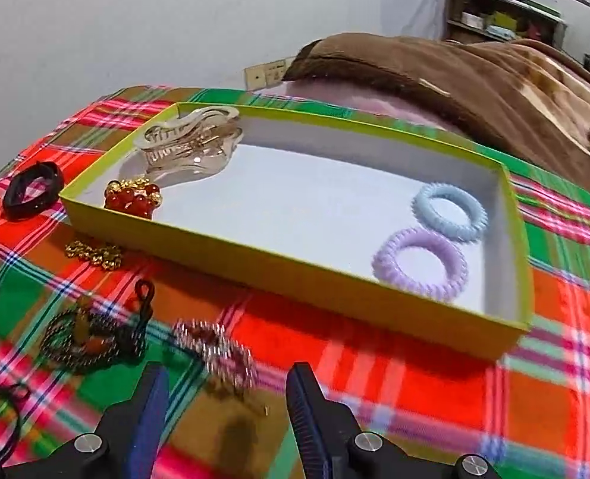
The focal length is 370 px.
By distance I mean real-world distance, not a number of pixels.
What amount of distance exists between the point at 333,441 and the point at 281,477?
63 mm

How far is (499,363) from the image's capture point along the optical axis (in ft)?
0.523

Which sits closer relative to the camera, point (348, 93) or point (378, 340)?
point (378, 340)

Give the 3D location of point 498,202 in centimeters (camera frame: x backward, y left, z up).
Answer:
(-23.2, -14.6, 3.0)

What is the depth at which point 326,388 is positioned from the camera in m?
0.150

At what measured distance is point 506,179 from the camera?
225 mm

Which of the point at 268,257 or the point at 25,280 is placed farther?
the point at 25,280

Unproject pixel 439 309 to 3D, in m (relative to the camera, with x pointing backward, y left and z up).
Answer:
(-0.150, -0.065, -0.029)

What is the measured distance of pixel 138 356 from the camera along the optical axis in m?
0.155

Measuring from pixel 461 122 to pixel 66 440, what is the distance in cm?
45.4

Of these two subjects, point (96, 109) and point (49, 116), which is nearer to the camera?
point (96, 109)

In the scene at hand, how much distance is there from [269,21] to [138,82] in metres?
0.490

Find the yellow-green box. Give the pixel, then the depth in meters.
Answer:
(287, 275), 0.171 meters

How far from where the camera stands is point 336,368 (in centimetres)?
15.8

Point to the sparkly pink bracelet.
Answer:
[219,349]

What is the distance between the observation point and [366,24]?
54.69 inches

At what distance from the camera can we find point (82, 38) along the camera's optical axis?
0.673m

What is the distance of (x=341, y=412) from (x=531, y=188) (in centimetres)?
29.3

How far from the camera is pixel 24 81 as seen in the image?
61.6 cm
